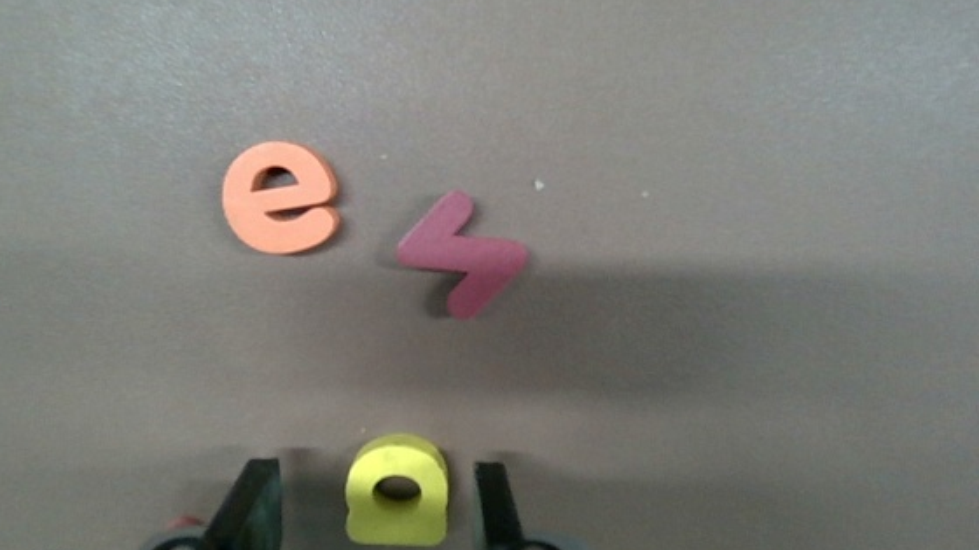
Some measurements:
**Question:** The yellow rounded letter near x=395, y=491 or the dark red letter near x=462, y=254 — which is the hand nearer to?
[a] the yellow rounded letter
[b] the dark red letter
**Answer:** a

